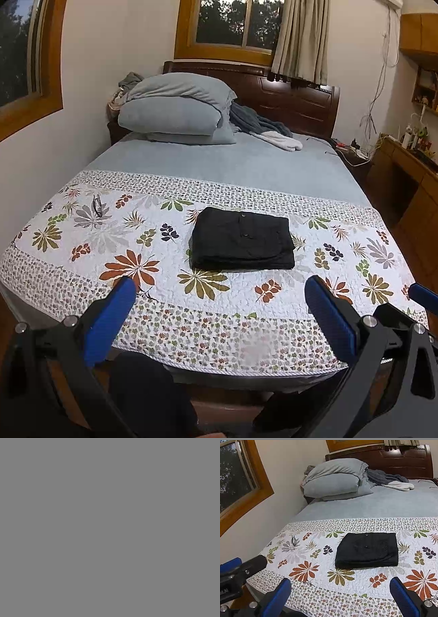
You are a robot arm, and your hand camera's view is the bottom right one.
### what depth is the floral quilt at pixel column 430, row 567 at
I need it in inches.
15.8 in.

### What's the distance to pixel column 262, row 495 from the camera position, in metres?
1.549 m.

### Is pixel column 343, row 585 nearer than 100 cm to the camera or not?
Yes.

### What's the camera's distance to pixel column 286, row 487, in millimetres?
1936 mm.

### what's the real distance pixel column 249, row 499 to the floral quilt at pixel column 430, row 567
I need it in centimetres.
190.6 cm.

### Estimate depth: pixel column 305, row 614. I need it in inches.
17.7 in.

